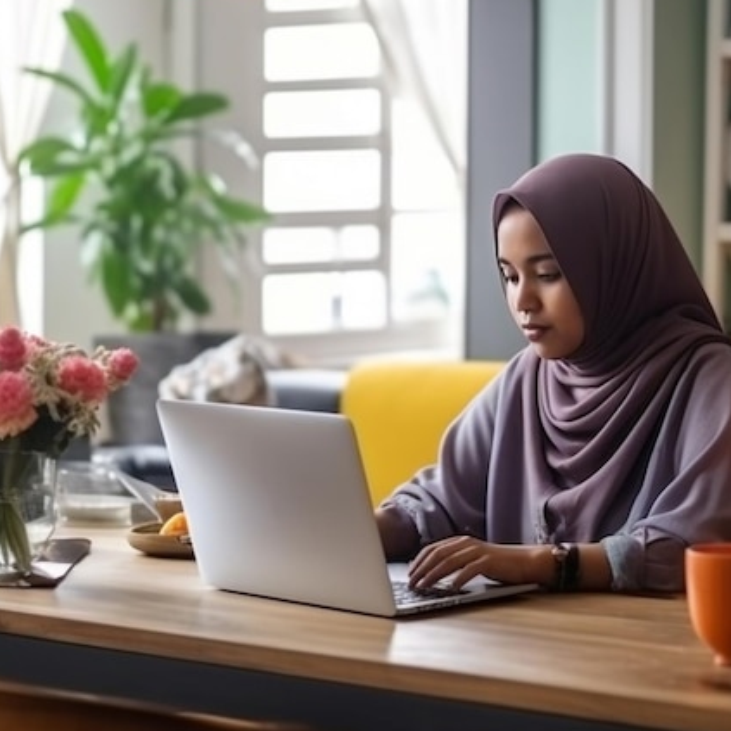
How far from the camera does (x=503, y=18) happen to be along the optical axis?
472 cm

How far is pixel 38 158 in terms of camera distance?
18.9ft

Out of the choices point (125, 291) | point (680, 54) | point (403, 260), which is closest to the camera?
point (680, 54)

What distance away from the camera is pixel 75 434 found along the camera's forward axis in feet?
7.98

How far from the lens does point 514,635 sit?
208 cm

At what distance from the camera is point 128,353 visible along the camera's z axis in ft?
8.13

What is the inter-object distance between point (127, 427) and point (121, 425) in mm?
23

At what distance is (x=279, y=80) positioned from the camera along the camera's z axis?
6.69 m

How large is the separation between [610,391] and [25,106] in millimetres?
3645

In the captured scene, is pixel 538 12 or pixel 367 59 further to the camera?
pixel 367 59

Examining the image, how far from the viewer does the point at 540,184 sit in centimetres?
258

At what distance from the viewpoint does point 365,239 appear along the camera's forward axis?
22.6ft

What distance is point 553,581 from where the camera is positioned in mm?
2331

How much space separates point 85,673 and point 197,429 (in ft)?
0.98

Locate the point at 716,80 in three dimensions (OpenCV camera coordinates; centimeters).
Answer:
(78, -63, 464)

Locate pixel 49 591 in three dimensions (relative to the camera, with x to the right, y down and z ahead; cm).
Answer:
(-35, 25, 236)

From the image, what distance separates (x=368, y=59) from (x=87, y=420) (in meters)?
4.52

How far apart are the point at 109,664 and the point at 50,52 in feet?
13.3

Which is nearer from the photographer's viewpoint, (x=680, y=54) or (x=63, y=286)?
(x=680, y=54)

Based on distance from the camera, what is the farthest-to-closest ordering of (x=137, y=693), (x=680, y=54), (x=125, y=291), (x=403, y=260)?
(x=403, y=260), (x=125, y=291), (x=680, y=54), (x=137, y=693)

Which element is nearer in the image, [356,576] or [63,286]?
[356,576]

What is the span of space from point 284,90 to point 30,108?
1.06 metres

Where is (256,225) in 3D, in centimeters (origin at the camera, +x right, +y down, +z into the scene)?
(-35, -44, 667)
